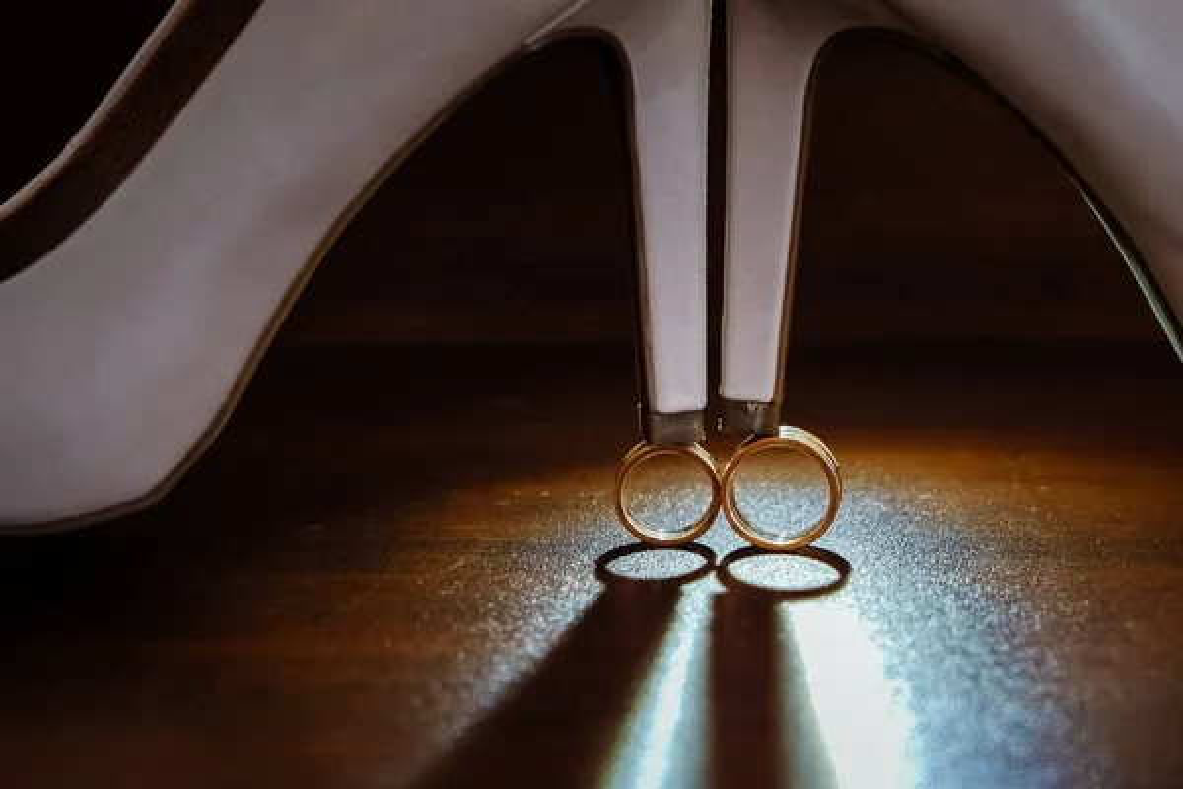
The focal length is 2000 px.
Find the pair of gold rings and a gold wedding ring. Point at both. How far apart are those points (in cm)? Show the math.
Pair of gold rings: at (728, 490), depth ≈ 36.0 cm
Gold wedding ring: at (791, 444), depth ≈ 35.5 cm
Gap across the image ≈ 1.4 cm
Depth gap = 36.0 - 35.5 = 0.5 cm
Straight-line distance = sqrt(gap across the image^2 + depth gap^2) = sqrt(1.4^2 + 0.5^2) = 1.5 cm
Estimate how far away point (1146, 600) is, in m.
0.337
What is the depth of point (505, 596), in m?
0.345
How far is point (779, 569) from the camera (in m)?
0.356
